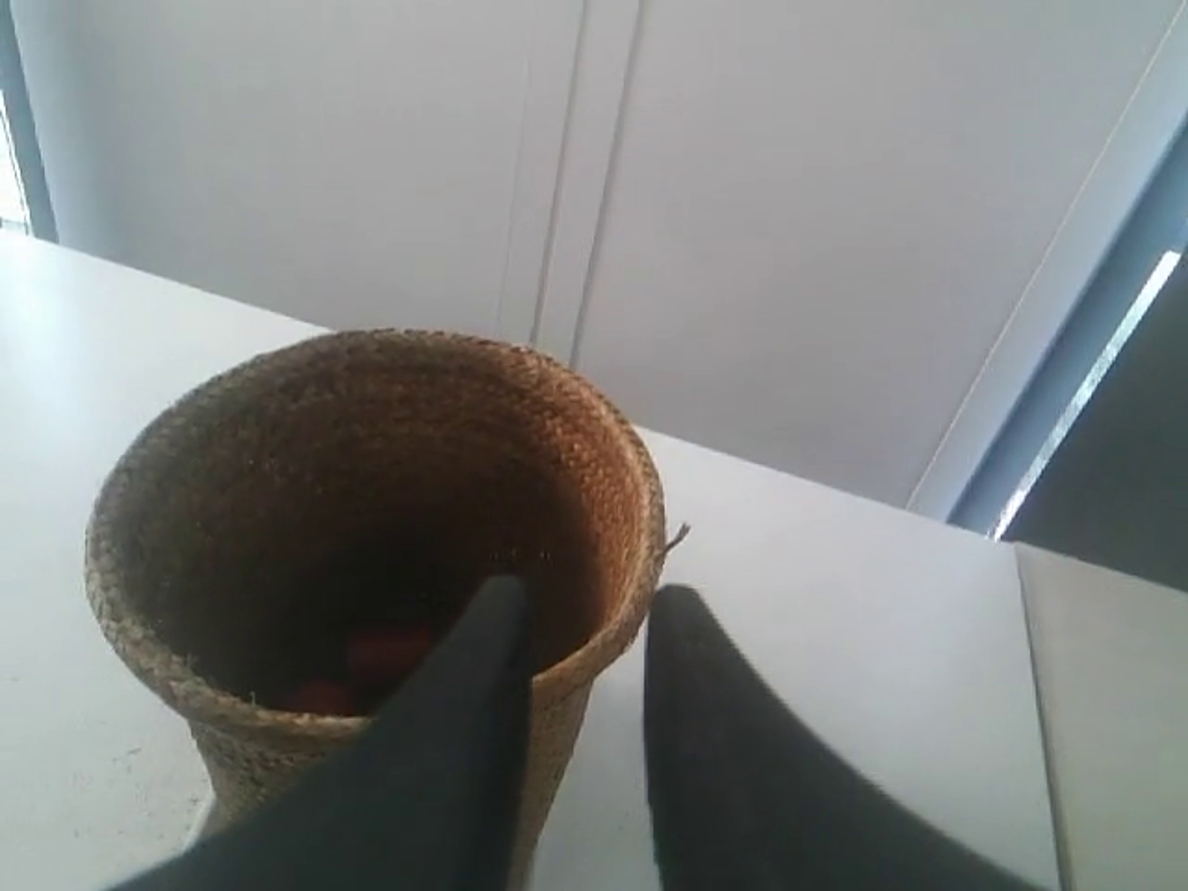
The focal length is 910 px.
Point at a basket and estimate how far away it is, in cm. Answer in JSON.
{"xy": [353, 474], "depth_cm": 56.0}
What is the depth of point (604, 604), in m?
0.490
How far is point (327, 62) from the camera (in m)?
1.136
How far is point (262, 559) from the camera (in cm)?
53.4
